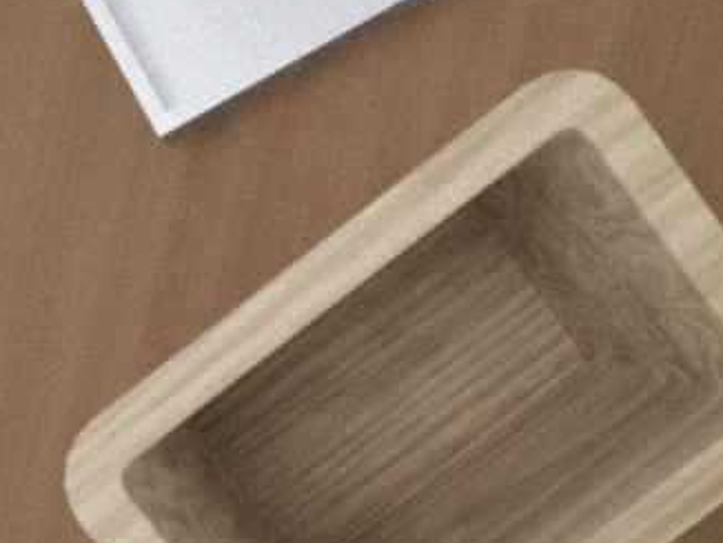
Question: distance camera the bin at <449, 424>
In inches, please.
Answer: 6.9 inches

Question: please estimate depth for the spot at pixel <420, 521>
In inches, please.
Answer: 6.1 inches

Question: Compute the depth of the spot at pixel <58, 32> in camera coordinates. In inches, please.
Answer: 6.9 inches

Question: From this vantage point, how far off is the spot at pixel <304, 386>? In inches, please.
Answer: 6.8 inches

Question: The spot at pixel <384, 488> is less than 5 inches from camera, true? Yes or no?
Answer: no

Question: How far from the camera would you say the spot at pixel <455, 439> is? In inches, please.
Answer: 6.9 inches

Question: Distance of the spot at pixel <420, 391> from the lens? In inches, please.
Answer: 6.9 inches

